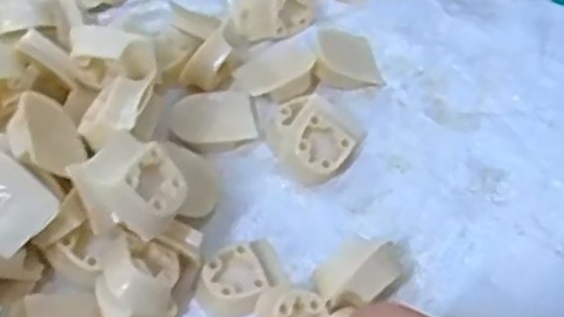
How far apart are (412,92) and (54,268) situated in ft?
0.755

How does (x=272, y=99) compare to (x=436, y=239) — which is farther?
(x=272, y=99)

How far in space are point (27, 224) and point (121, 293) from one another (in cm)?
5.4

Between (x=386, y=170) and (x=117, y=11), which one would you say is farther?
(x=117, y=11)

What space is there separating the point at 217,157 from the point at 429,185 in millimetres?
120

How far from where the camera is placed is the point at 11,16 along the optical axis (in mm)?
410

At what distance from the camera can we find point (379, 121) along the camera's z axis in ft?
1.534

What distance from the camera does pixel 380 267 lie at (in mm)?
379

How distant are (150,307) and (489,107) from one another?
23.3 centimetres

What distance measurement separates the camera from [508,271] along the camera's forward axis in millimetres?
408

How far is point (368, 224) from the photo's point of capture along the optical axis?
16.91 inches

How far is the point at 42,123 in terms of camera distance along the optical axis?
374 mm

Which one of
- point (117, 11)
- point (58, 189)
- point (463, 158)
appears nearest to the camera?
point (58, 189)

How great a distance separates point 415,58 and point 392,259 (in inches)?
6.15

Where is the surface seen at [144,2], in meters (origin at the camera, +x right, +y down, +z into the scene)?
(-0.088, -0.100, 0.508)

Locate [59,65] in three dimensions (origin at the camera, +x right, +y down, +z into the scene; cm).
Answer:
(-11.2, -4.7, 40.1)

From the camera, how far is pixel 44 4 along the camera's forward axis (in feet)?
1.378

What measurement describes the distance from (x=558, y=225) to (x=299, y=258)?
0.456 feet

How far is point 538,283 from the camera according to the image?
1.323 feet

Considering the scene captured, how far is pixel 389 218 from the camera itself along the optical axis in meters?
0.430

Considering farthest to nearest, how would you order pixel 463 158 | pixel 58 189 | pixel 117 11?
1. pixel 117 11
2. pixel 463 158
3. pixel 58 189

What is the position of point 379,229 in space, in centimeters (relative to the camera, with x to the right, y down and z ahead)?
(5.3, 3.8, 42.7)
